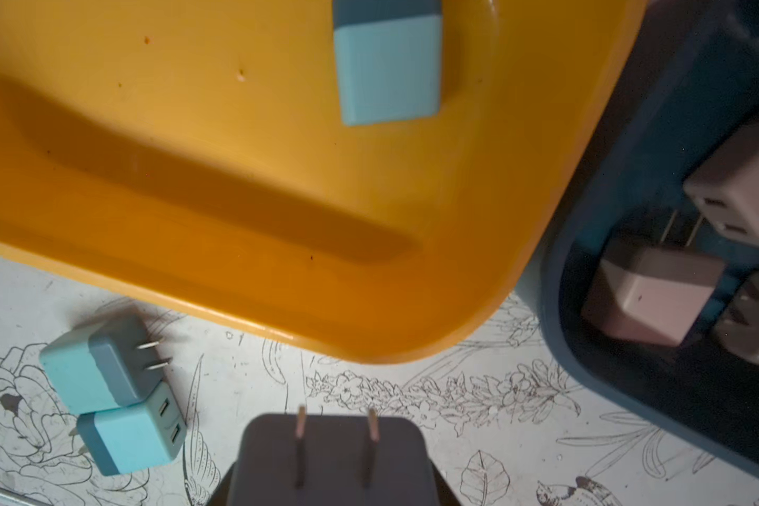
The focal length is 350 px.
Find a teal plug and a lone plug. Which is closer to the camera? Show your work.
Teal plug: at (331, 477), depth: about 6.8 cm
Lone plug: at (385, 56), depth: about 13.5 cm
Compare the depths: 6.8 < 13.5
Closer: teal plug
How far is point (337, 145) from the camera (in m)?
0.171
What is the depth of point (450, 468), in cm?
23.7
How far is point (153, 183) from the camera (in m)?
0.178
